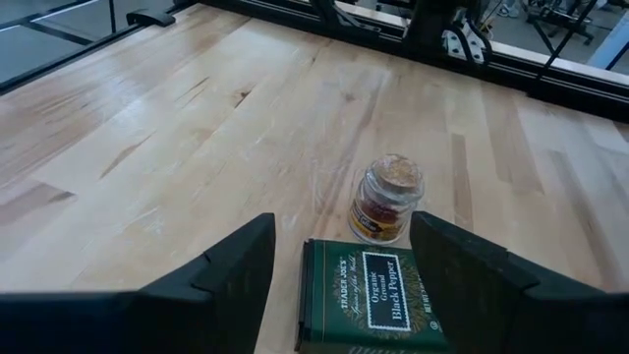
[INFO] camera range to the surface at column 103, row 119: 11 in
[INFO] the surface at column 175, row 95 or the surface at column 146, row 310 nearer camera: the surface at column 146, row 310
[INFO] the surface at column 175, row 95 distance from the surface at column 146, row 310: 13 in
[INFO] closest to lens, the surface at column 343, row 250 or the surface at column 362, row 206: the surface at column 343, row 250
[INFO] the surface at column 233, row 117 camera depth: 12 in
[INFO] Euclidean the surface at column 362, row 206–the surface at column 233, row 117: 6 in
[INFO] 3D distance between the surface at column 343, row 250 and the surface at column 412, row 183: 2 in
